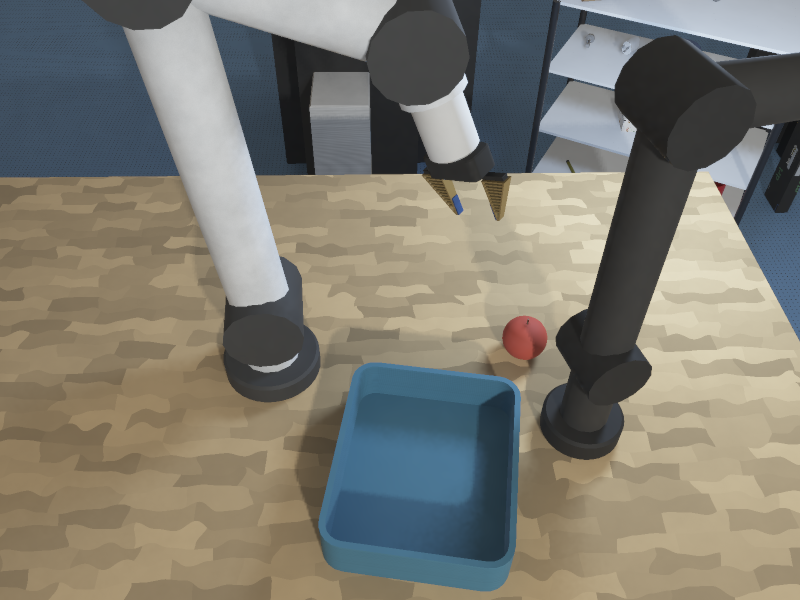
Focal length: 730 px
what depth is pixel x=421, y=468 at
[inches] Roughly is fine.
=> Close to 38 in.
Looking at this photo, what's the depth of the bin seen at x=425, y=478? [inches] Roughly is fine.
=> Somewhere near 37 in.
If I drew a straight line from the bin seen at x=425, y=478 to pixel x=37, y=319, how long would it be? [inches] Roughly is fine.
=> The distance is about 26 in.
If I'm looking through this camera, how far away is pixel x=37, y=319? [inches] Roughly is fine.
=> I'd say 45 in.
which one closer to camera, pixel x=355, y=66 or pixel x=301, y=369?
=> Going with pixel x=301, y=369.
